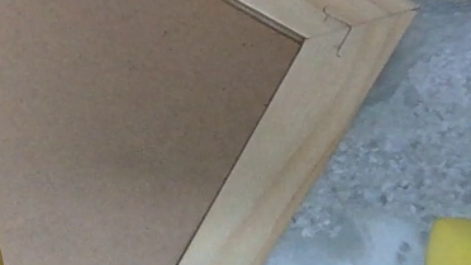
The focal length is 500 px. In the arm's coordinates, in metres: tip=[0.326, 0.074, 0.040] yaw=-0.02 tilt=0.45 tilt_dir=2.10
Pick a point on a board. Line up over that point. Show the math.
Board: pixel (29, 71)
Spot straight below the gripper: (233, 210)
Error right in the image ≈ -0.050 m
Error up in the image ≈ 0.032 m
Image right, in the arm's axes = (cos(yaw), sin(yaw)) = (cos(-0.02), sin(-0.02)) = (1.000, -0.020)
Image up, in the arm's axes = (-sin(yaw), cos(yaw)) = (0.020, 1.000)
Move = error right × image right + error up × image up = -0.050 × (1.000, -0.020) + 0.032 × (0.020, 1.000) = (-0.049, 0.033) m
Target = tip + move = (0.326, 0.074) + (-0.049, 0.033) = (0.277, 0.107) m
Length of the move = √((-0.049)² + 0.033²) = 0.059 m
Already lined up (within 0.02 m)? 0.059 ≥ 0.02, so no
